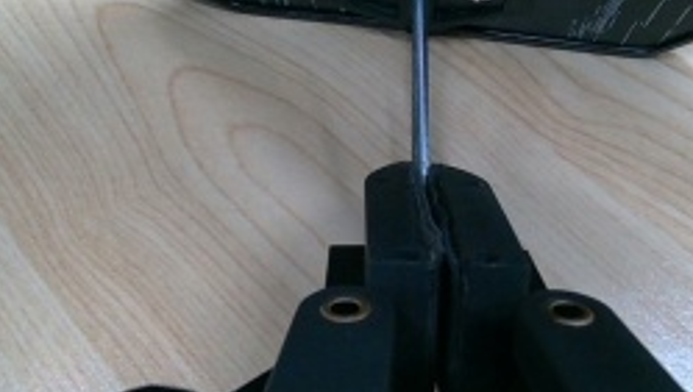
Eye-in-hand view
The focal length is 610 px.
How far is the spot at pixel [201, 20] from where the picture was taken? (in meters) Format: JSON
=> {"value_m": 0.147}
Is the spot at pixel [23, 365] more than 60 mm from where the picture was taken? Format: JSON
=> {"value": true}
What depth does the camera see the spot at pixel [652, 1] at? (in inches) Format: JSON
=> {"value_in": 4.6}
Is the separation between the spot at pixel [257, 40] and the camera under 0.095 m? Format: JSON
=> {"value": false}
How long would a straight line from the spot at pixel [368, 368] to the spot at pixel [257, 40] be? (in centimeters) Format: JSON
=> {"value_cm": 10.1}
